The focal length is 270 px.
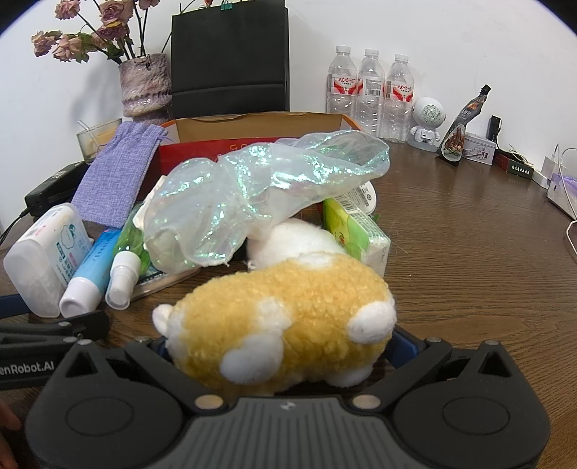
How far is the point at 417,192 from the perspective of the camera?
325 mm

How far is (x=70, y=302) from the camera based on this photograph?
0.133m

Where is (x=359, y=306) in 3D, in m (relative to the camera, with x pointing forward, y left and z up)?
(0.093, -0.025, -0.017)

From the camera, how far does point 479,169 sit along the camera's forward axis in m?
0.468

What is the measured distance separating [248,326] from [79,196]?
28.8 cm

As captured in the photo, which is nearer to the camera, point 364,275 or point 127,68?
point 364,275

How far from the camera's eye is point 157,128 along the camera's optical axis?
26.5 cm

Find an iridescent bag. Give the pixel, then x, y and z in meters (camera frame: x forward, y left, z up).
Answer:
(252, 194), at (0.134, 0.019, 0.033)

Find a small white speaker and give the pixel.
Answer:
(428, 122)

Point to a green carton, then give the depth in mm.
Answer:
[357,231], 157 mm

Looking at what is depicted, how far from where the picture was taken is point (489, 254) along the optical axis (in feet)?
0.721

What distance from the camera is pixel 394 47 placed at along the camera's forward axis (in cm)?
44.6

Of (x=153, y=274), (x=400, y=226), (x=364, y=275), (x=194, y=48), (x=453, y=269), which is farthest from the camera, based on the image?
(x=194, y=48)

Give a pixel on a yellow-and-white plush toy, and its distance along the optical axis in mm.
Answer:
(285, 318), 86 mm

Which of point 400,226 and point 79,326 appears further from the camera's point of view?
point 400,226

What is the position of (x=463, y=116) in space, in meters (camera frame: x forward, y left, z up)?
(0.418, -0.365, 0.300)

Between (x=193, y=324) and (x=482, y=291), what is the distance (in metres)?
0.214

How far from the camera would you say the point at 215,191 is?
0.452 feet

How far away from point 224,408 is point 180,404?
0.012 meters

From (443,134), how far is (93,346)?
0.747 m

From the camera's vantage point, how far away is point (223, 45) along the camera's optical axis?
40.2 centimetres
